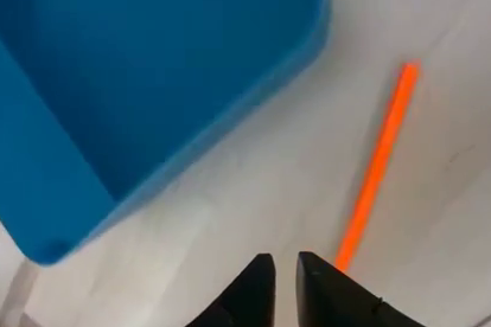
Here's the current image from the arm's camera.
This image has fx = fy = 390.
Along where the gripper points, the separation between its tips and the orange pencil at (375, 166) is 0.09 m.
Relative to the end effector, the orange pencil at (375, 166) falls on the right.
